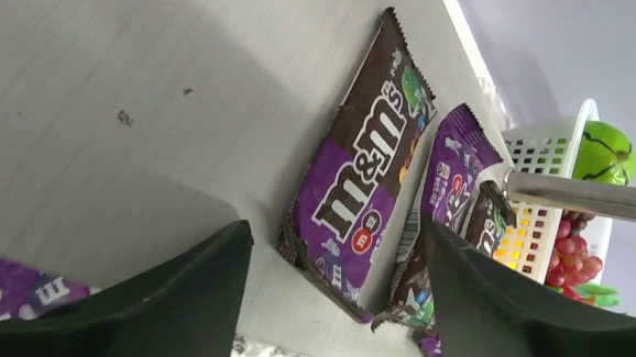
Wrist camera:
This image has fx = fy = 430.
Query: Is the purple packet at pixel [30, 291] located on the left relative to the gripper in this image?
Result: Yes
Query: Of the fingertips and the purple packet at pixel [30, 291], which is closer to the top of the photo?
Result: The fingertips
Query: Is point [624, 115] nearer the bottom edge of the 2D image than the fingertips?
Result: No
